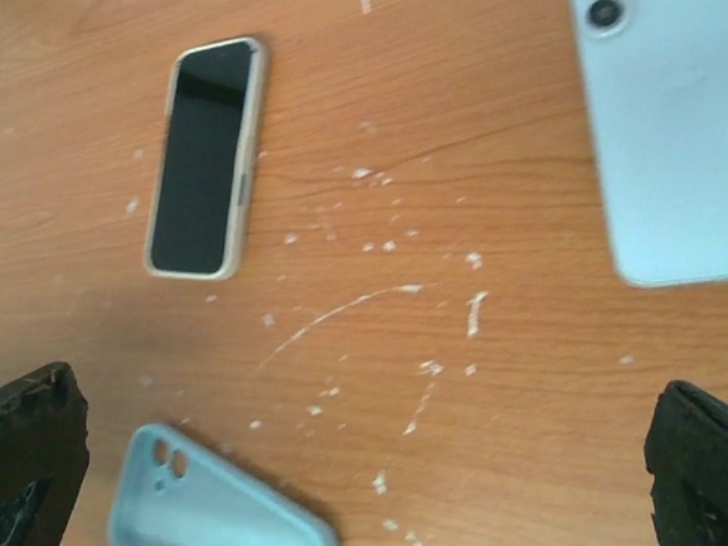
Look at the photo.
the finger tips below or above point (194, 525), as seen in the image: above
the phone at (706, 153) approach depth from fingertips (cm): 13.4
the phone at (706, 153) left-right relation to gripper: right
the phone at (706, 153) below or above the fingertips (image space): above
